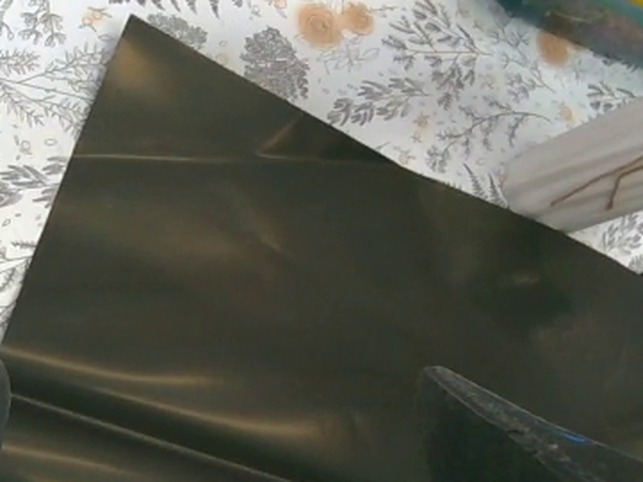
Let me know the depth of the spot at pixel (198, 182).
Roughly 48.8 centimeters.

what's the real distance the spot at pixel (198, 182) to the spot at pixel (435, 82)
Roughly 25.2 centimeters.

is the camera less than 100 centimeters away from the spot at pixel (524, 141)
Yes.

